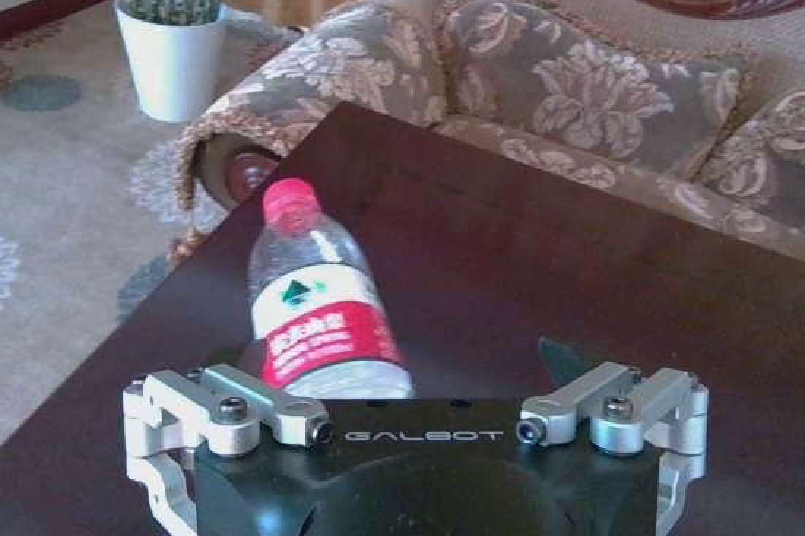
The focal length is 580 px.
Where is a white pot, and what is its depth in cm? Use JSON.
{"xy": [174, 62], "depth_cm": 175.2}
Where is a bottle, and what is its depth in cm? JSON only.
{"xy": [317, 311], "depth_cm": 25.4}
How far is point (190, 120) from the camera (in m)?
1.92
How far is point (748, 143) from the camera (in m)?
1.27
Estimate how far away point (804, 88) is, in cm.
122.9
